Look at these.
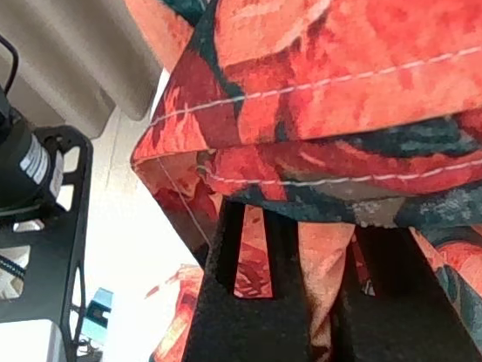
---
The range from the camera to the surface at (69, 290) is 20 in.
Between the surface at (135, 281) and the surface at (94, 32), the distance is 39 in.
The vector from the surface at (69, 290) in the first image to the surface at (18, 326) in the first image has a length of 2 in.
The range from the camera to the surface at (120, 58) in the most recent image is 57 in.
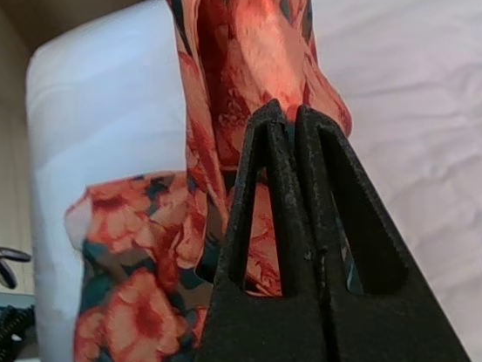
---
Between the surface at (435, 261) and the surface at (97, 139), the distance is 18 in.
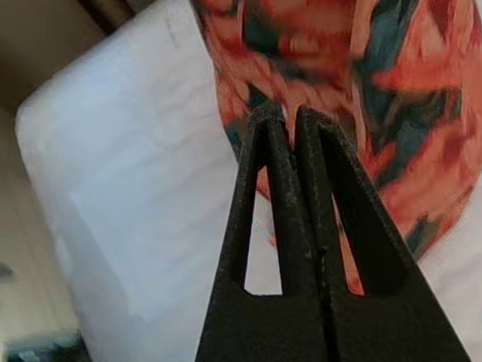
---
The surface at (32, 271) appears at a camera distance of 66 in.
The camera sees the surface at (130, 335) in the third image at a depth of 30 in.
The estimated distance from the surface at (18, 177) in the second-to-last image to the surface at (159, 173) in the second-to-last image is 43 in.
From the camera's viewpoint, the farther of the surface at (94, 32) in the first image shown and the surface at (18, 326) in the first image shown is the surface at (94, 32) in the first image shown.
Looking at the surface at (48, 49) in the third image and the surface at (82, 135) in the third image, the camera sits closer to the surface at (82, 135) in the third image.
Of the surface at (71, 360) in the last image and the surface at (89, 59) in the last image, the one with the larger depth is the surface at (71, 360) in the last image.
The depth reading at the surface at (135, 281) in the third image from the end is 21 in.
